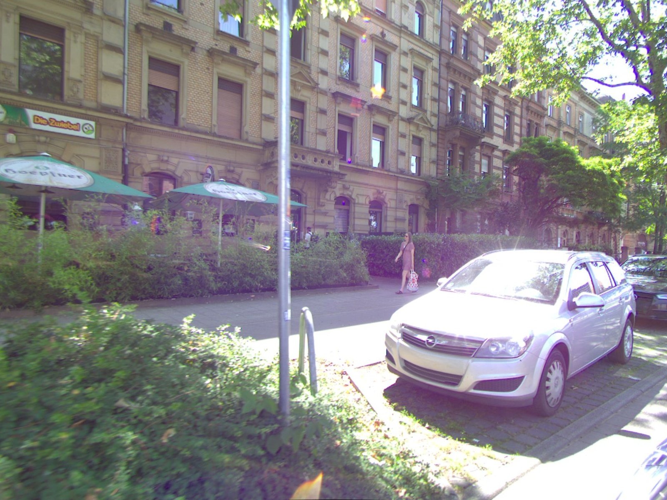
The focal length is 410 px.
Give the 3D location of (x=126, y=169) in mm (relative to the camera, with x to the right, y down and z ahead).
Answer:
(-6709, -2517, 13423)

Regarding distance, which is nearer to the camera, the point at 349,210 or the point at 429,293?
the point at 429,293

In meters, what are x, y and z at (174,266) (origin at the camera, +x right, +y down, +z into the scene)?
(-3.41, 0.33, 8.87)

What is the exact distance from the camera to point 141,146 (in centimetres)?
1382

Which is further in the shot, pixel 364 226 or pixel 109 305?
pixel 364 226

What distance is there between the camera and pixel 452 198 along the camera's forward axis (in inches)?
874

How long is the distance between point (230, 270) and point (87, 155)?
6.85 metres

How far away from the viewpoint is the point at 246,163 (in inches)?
643

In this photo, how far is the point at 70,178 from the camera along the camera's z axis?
8968mm

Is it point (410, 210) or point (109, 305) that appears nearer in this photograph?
point (109, 305)

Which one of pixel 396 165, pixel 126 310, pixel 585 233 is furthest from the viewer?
pixel 585 233

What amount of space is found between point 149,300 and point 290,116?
24.2ft

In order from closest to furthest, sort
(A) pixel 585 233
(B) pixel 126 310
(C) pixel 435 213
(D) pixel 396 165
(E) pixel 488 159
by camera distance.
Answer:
(B) pixel 126 310 → (D) pixel 396 165 → (C) pixel 435 213 → (E) pixel 488 159 → (A) pixel 585 233

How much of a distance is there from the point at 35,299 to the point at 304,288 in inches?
229

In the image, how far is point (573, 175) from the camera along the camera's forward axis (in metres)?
19.3

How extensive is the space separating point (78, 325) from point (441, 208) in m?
20.5

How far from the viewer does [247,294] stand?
9.80 metres

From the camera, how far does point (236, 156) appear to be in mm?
16076

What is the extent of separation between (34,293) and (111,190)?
221 cm

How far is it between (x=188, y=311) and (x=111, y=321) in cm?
143

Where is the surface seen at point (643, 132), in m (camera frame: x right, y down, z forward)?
(12.40, -4.51, 16.45)

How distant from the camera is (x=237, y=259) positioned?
9836 mm

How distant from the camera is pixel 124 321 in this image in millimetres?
6945
